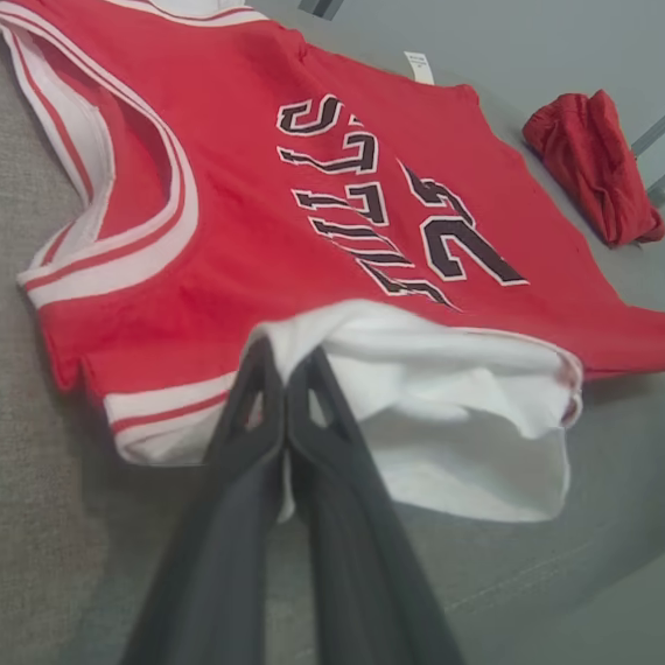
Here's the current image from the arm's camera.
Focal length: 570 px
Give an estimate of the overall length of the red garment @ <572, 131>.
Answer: 149mm
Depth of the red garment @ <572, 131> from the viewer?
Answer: 523mm
